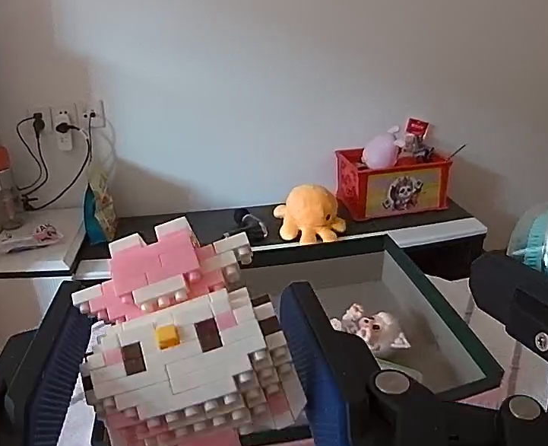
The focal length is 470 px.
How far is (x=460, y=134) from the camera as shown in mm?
1596

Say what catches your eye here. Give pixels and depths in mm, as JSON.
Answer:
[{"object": "small toy pig", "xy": [374, 326], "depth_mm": 385}, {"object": "open box", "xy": [457, 325], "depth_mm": 356}]

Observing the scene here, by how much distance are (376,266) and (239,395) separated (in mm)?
441

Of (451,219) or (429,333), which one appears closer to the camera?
(429,333)

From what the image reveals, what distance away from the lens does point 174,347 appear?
8.7 cm

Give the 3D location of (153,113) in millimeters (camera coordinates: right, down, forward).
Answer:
(-364, -333, 1369)

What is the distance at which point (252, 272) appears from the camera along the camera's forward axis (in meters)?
0.48

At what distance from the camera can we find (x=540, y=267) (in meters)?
0.12

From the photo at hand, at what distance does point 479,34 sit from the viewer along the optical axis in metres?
1.47

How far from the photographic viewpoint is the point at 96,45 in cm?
125.5

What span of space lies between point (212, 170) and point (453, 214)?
2.573 ft

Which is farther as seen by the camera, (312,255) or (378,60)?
(378,60)

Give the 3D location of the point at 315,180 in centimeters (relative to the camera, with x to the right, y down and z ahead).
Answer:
(14.0, -13.7, 155.0)

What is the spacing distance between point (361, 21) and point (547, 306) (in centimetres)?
145.4

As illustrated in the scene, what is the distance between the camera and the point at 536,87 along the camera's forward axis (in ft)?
5.22

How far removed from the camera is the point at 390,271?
1.610 ft

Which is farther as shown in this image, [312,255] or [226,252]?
[312,255]

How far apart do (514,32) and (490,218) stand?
722 millimetres
